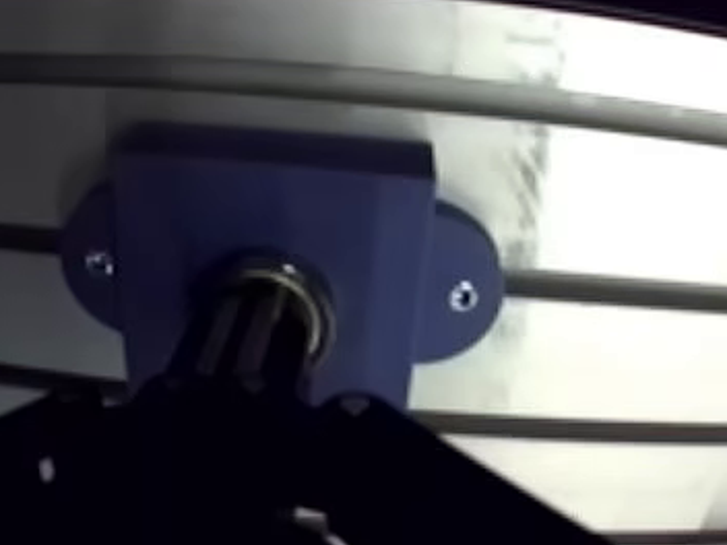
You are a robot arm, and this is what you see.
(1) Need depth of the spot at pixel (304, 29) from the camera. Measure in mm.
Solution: ~183 millimeters.
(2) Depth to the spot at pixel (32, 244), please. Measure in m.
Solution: ~0.217 meters.
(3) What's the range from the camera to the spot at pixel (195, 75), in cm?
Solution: ~19.3 centimeters.
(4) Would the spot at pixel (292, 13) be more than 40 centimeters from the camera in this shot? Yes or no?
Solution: No.
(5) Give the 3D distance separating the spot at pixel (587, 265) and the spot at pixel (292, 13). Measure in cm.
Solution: ~10.2 centimeters.
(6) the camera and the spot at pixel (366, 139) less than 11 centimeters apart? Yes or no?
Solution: No.
